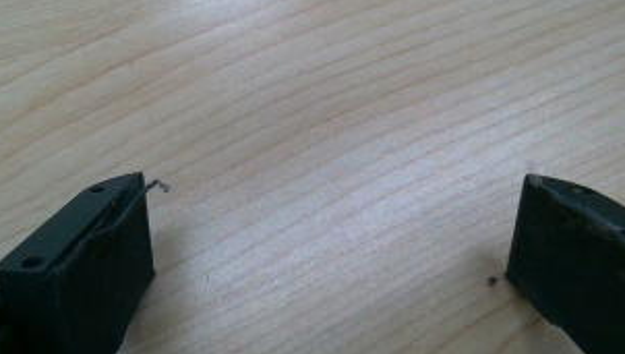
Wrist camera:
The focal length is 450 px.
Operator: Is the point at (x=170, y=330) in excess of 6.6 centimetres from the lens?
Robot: yes
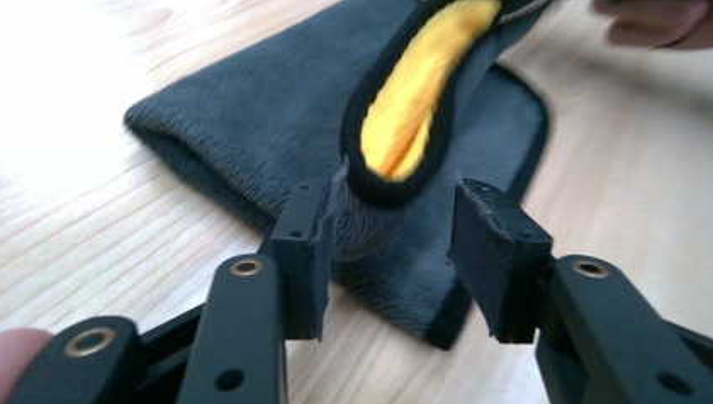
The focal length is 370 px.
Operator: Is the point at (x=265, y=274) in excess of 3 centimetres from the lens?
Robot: yes
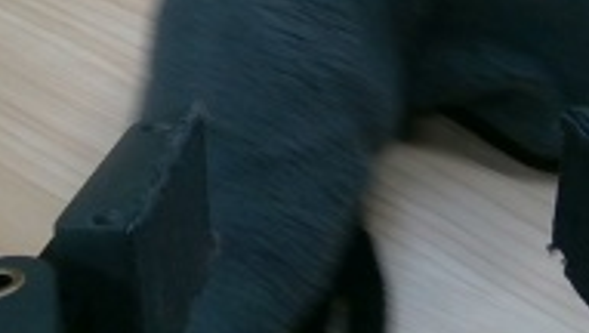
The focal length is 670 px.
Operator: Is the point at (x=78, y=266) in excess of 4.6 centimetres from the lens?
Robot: yes
